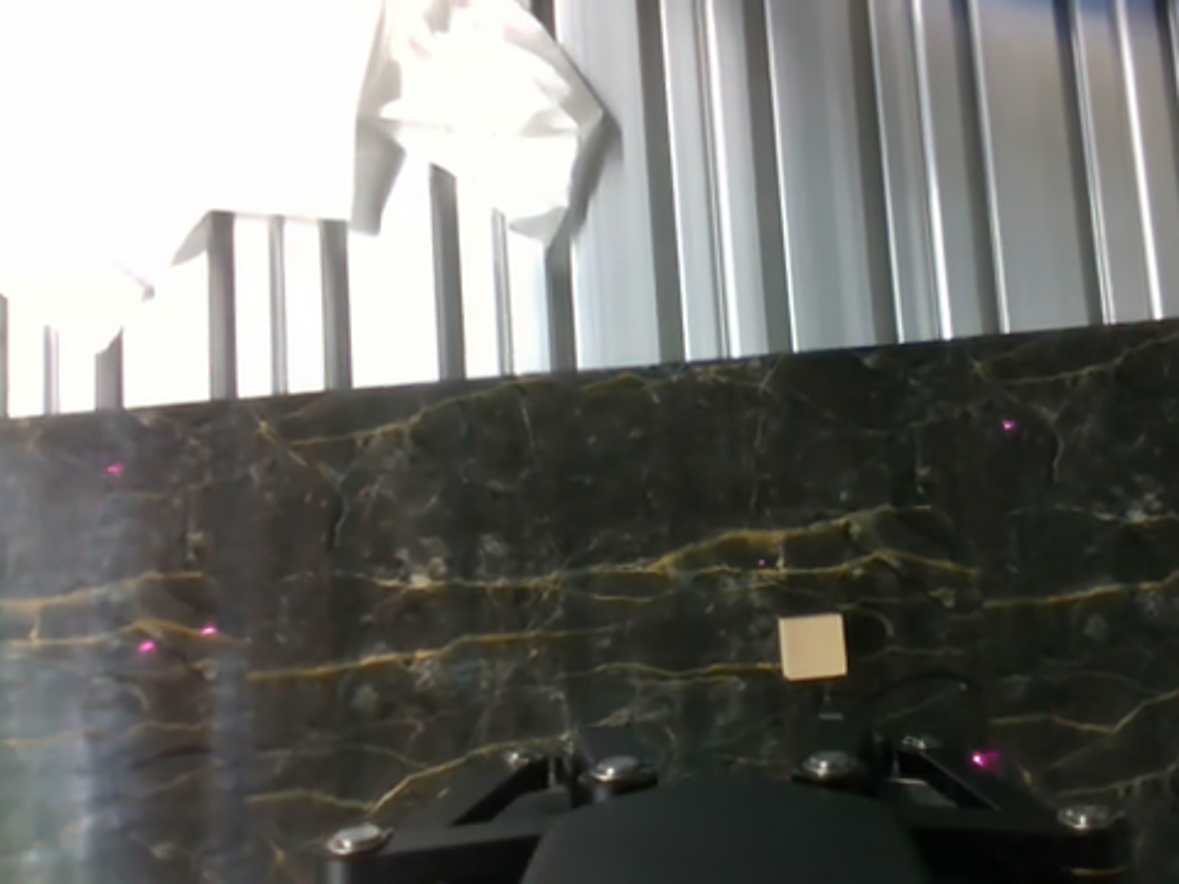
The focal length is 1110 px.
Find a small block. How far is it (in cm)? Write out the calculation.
Position in the image: (811, 634)
Edge pixels: (783, 650), (844, 644)
Span in the image = sqrt((844 - 783)^2 + (650 - 644)^2) = 61 px
Real span: about 2.2 cm
Depth = focal length * real span / span in the image = 1110 * 2.2 / 61 = 40.0 cm
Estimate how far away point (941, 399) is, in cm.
40.6
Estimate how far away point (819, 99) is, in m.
0.42
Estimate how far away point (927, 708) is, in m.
0.39
